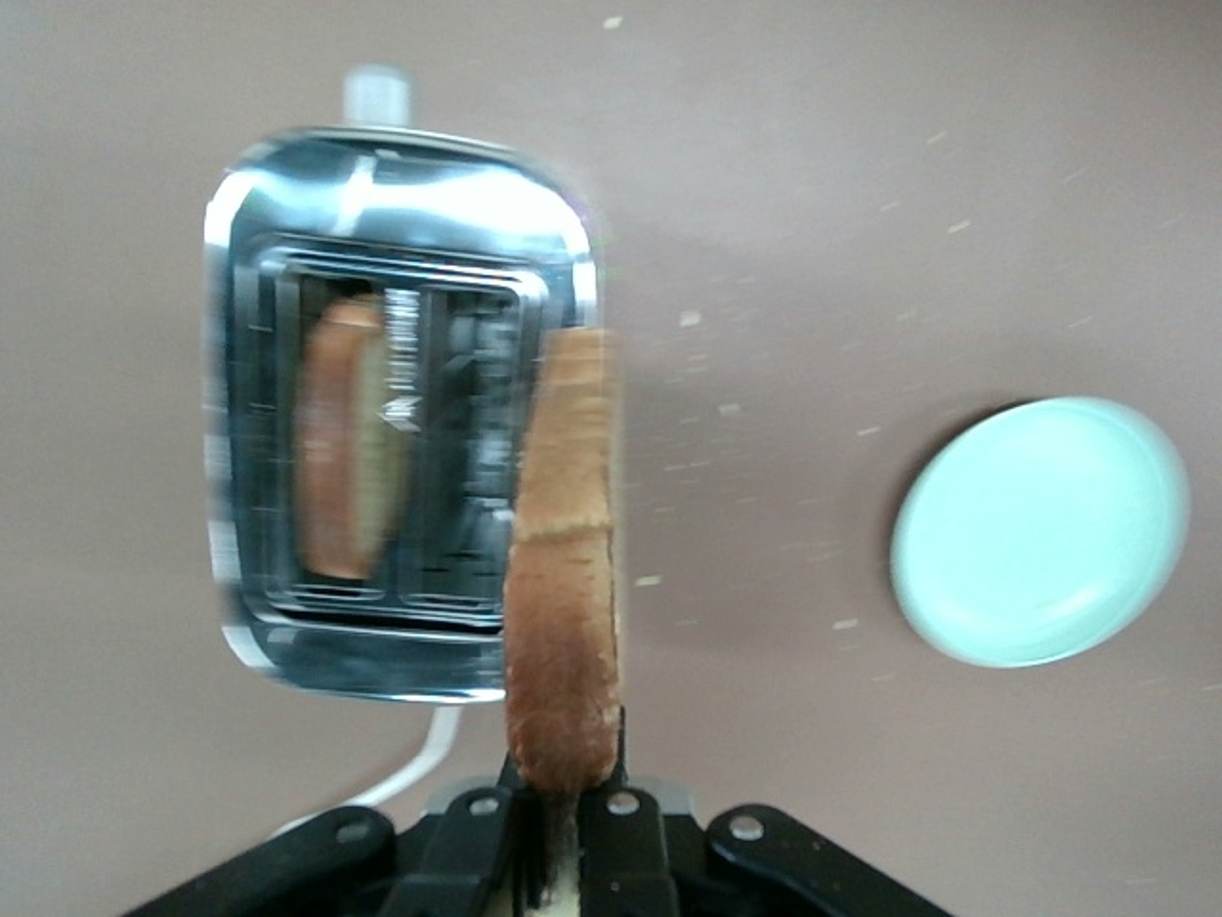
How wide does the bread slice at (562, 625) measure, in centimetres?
1.7
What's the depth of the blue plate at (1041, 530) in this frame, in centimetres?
52.9
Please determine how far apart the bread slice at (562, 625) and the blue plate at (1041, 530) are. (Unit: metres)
0.522
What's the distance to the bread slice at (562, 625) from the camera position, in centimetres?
11.3
